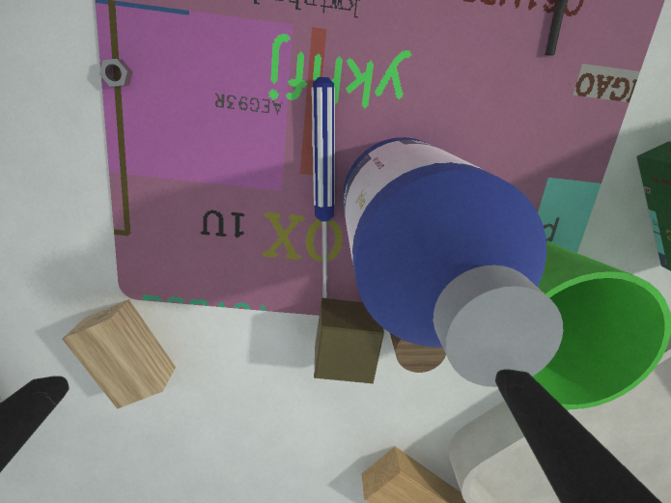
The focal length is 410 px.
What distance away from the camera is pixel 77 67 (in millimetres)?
220

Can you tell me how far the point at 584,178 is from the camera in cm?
24.7

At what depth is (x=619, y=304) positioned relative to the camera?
210mm

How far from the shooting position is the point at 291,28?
0.703 ft

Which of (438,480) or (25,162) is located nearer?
(25,162)

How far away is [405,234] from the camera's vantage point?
5.12 inches

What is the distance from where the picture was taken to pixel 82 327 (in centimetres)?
25.5

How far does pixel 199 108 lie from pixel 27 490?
1.105 feet

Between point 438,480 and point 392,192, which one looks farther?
point 438,480

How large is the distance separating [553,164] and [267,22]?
0.182 metres

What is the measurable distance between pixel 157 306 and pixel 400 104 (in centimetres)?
20.0

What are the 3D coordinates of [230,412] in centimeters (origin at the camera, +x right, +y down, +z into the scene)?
(-7.9, 12.1, 30.7)

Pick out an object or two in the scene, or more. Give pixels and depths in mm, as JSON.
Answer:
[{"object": "bottle", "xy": [449, 257], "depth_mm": 119}, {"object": "cube", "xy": [347, 342], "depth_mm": 241}, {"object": "nut", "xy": [108, 74], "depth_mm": 217}, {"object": "block", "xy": [121, 354], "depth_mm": 256}, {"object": "cup", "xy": [601, 329], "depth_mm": 222}, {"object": "tray", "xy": [617, 424], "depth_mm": 317}]

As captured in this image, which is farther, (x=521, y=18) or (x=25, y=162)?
(x=25, y=162)

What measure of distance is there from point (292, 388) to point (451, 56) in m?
0.241

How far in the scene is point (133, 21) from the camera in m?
0.211

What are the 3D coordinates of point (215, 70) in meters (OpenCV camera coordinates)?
(-0.065, -0.098, 0.221)

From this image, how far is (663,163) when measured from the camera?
0.225 m
